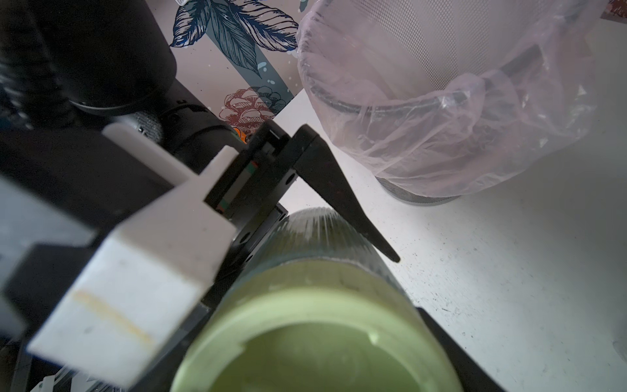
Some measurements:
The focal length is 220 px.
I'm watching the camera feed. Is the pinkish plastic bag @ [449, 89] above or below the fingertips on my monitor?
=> Above.
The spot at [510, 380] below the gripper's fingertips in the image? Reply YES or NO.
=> YES.
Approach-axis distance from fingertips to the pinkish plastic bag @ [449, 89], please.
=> 4.2 inches.
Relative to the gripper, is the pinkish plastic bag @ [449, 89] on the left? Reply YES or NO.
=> NO.
